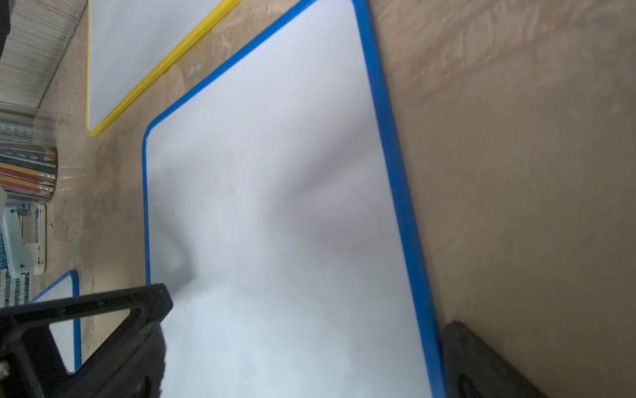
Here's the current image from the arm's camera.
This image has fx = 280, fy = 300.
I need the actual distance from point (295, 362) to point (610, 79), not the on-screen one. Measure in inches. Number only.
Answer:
6.1
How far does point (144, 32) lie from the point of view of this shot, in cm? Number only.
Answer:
25.7
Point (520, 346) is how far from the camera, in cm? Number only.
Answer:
9.5
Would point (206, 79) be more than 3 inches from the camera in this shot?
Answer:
yes
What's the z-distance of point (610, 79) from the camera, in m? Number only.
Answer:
0.083
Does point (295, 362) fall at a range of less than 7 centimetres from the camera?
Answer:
no
